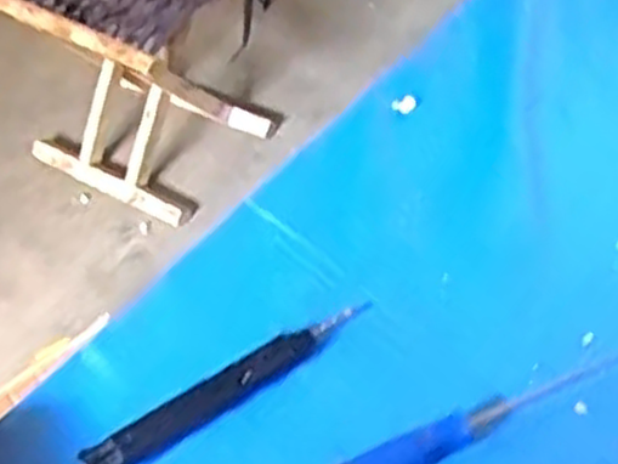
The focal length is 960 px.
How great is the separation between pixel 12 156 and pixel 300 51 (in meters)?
0.516

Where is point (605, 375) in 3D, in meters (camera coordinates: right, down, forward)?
(0.154, 0.075, 0.502)

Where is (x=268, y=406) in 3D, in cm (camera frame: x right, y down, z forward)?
(-2.1, 9.1, 49.3)

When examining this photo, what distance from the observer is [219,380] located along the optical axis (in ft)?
1.647

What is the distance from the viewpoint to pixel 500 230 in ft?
1.919

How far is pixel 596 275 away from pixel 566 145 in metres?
0.115

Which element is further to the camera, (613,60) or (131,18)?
(131,18)

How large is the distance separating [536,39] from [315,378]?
33.3 centimetres

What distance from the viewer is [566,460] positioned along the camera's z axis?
47.1cm

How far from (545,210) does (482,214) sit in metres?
0.038

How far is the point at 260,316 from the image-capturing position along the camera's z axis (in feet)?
1.744

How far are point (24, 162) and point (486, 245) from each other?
114.5 cm

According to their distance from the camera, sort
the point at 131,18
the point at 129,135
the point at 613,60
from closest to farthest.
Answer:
1. the point at 613,60
2. the point at 131,18
3. the point at 129,135

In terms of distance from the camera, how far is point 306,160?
0.630 m

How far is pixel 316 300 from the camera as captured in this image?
1.791ft

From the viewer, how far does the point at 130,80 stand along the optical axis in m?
1.527

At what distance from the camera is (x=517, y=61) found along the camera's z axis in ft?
2.263

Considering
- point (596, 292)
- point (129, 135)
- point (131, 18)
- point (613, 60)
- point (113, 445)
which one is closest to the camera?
point (113, 445)

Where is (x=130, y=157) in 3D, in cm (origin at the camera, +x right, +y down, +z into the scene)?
(-27.5, -11.4, 148.0)

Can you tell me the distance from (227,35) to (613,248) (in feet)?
4.560

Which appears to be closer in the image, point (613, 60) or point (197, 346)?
point (197, 346)

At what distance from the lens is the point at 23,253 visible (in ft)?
4.537
